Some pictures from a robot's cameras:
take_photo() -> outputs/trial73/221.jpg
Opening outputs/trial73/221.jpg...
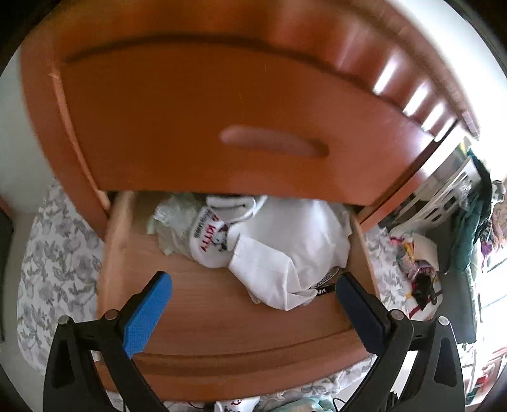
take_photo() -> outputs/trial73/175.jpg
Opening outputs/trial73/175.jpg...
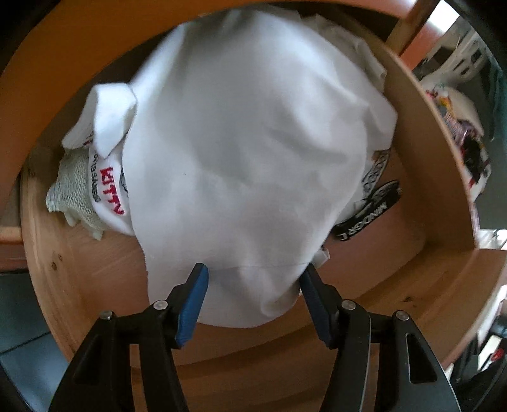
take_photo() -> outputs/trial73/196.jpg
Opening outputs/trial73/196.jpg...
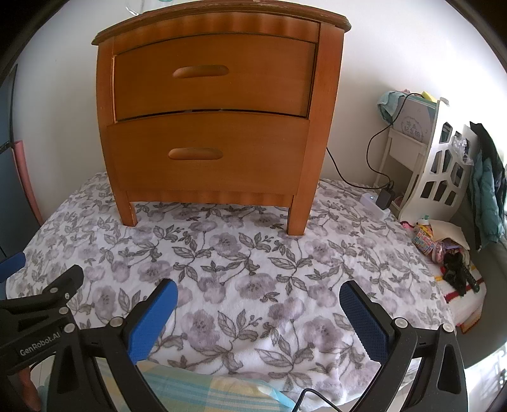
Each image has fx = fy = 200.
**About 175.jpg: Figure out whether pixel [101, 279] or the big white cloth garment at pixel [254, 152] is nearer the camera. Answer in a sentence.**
That's the big white cloth garment at pixel [254, 152].

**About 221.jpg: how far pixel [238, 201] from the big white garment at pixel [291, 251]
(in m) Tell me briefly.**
About 0.095 metres.

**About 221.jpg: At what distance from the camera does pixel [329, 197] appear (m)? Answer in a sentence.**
The depth is 0.246 metres.

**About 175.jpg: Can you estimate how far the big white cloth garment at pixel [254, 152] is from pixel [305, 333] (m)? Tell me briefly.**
Somewhere around 0.149 metres.

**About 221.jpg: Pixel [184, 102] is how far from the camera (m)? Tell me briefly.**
Estimated at 0.119 metres.

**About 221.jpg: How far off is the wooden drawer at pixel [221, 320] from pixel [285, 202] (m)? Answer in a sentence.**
The distance is about 0.181 metres.

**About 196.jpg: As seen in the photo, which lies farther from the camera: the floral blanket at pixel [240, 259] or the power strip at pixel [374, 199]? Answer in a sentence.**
The power strip is farther.

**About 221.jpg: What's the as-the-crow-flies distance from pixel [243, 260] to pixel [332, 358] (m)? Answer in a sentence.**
The distance is about 0.166 metres.

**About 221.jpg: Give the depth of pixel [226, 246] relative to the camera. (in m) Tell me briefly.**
Roughly 0.253 metres.

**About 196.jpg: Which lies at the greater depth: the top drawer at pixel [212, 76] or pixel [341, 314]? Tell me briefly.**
Pixel [341, 314], I'd say.

